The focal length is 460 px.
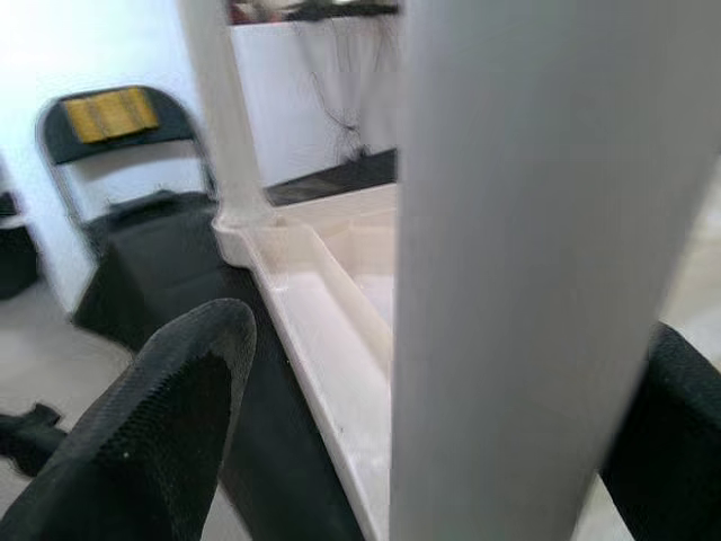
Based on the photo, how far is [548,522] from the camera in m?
0.070

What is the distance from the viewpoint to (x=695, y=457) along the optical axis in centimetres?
6.1

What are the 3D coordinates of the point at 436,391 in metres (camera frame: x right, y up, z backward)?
(0.010, -0.017, -0.063)

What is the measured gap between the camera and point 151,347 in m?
0.073

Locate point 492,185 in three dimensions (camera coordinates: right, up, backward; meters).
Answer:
(0.015, 0.009, -0.052)

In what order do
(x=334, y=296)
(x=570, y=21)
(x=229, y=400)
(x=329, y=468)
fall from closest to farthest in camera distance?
(x=570, y=21) → (x=229, y=400) → (x=329, y=468) → (x=334, y=296)

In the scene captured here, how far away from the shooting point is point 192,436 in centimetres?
6.9

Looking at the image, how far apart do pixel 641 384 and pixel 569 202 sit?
1.29 inches

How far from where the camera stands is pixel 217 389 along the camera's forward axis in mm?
76

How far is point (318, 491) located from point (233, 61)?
0.308 meters

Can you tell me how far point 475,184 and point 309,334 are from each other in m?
0.243

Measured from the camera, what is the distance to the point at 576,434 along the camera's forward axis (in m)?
0.062

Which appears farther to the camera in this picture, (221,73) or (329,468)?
(221,73)

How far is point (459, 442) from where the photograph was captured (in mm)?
64

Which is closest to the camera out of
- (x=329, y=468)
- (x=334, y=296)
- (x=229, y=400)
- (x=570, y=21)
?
(x=570, y=21)

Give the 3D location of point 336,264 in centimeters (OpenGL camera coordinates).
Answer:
(-2.0, 0.3, -35.3)

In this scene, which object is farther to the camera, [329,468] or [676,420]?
[329,468]

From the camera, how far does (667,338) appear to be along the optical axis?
0.228 ft

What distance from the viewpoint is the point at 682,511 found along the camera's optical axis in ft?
0.203

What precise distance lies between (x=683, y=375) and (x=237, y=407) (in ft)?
0.238

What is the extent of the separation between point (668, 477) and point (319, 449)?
206 mm

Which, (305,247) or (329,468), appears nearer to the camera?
(329,468)
